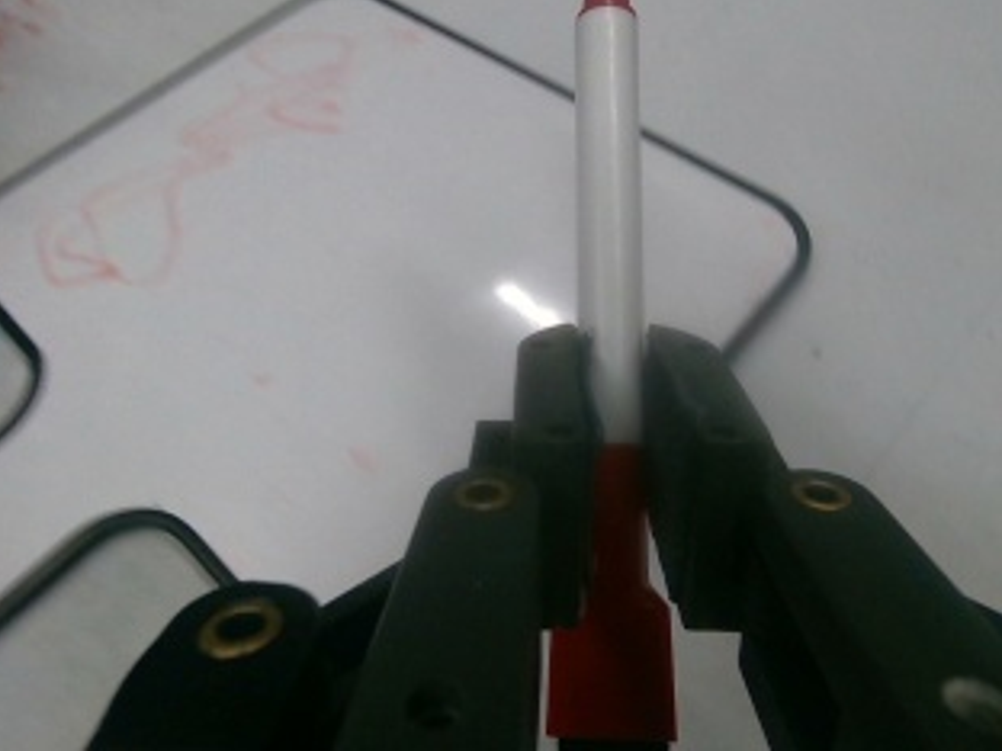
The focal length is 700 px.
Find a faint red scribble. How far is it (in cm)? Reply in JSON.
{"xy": [107, 242], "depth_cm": 19.7}
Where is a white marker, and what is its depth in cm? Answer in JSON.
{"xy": [605, 27], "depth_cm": 11.5}
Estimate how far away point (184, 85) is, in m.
0.231
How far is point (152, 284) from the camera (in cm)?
18.8
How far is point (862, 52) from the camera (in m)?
0.222
